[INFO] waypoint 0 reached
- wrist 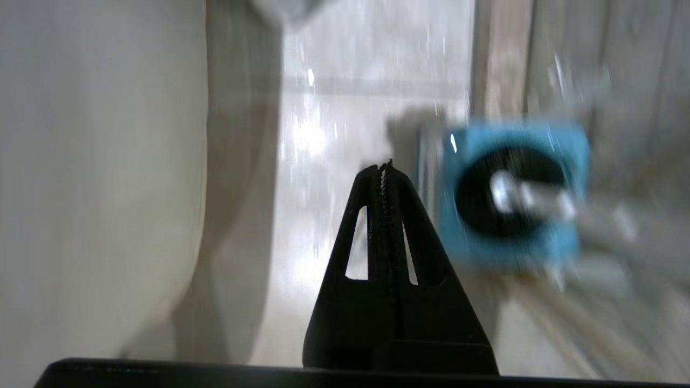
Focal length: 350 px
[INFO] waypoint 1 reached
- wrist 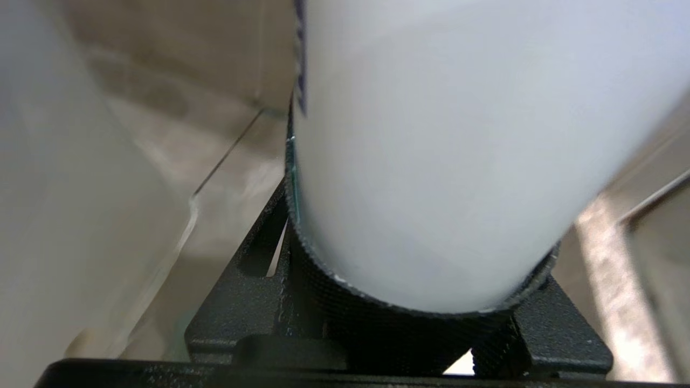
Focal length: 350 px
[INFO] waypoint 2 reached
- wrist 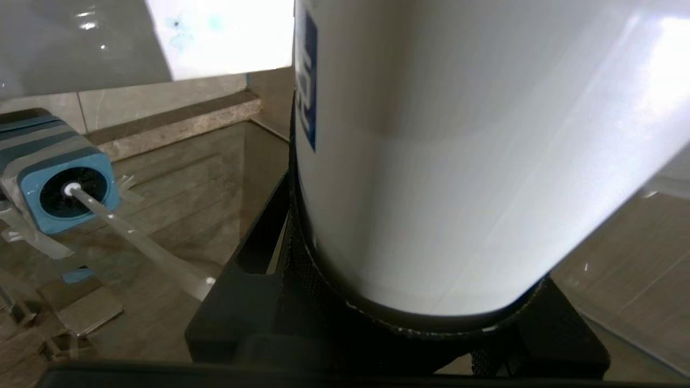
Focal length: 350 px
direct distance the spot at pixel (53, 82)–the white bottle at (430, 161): 23.5 cm
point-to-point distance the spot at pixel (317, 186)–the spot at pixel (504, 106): 3.4 cm
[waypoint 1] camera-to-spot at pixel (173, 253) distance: 26.8 cm
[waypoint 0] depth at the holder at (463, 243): 24.8 cm
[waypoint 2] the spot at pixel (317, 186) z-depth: 6.4 cm
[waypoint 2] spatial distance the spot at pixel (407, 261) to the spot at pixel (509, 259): 1.8 cm
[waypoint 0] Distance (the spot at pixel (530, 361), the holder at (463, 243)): 32.4 cm
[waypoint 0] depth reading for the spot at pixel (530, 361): 45.6 cm
